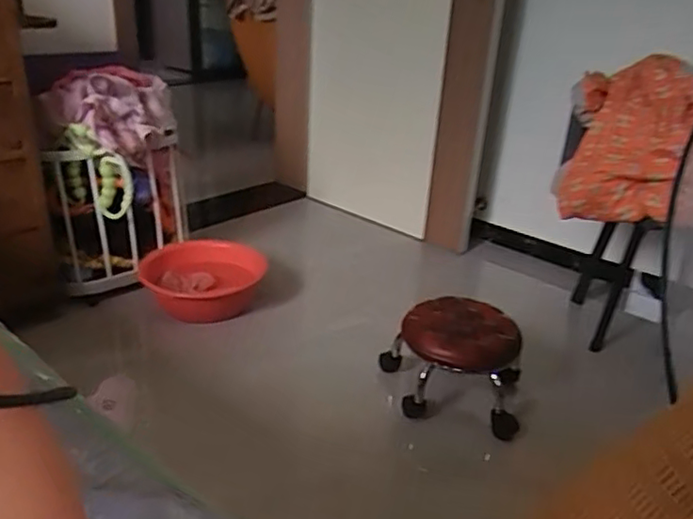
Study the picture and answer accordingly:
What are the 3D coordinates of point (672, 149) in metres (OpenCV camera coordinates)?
(0.714, -0.242, 1.312)

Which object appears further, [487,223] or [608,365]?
[487,223]

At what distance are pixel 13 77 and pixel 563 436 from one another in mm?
1587

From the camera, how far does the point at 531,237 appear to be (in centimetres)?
222.0

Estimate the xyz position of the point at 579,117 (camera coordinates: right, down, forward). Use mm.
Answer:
(610, -373, 1570)

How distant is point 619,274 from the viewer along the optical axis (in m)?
1.992

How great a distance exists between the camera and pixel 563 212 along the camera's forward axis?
1549 millimetres

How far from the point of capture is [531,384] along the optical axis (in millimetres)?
1726

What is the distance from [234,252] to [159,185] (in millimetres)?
317

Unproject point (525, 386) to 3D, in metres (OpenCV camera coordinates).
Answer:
(0.518, 0.369, 1.734)

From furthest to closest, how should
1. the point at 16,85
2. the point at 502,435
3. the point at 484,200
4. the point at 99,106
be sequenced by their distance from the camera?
the point at 484,200
the point at 99,106
the point at 16,85
the point at 502,435

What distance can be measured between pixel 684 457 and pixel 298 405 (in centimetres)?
126.4

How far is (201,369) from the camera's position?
1756mm

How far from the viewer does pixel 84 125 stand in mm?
1674

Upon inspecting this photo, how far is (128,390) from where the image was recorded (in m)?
1.368

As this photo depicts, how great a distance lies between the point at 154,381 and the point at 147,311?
20.3cm

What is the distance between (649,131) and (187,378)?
4.460 feet

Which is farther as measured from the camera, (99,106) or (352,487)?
(99,106)

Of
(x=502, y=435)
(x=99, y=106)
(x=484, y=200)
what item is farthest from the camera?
(x=484, y=200)

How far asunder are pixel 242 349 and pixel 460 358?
72.5 centimetres

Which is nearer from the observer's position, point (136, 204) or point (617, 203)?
point (617, 203)

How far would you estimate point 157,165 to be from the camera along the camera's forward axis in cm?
187.0

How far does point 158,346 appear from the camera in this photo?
176.3 centimetres
